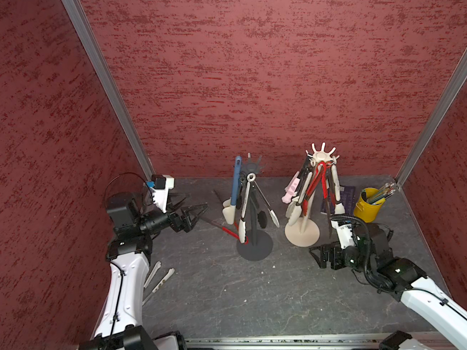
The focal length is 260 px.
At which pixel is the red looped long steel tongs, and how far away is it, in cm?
(326, 165), 72.2 cm
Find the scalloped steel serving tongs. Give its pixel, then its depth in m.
(294, 208), 0.822 m
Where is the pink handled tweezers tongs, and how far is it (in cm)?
(290, 191), 80.0 cm
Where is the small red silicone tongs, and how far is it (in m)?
(323, 164), 0.705 m
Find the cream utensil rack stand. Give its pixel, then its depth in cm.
(302, 232), 103.8 cm
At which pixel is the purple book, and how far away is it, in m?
(348, 195), 1.160 m
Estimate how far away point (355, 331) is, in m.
0.816
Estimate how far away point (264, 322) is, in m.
0.830
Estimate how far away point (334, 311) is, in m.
0.857
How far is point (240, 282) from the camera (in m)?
0.914
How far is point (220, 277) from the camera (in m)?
0.924
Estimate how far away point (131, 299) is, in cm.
45.8
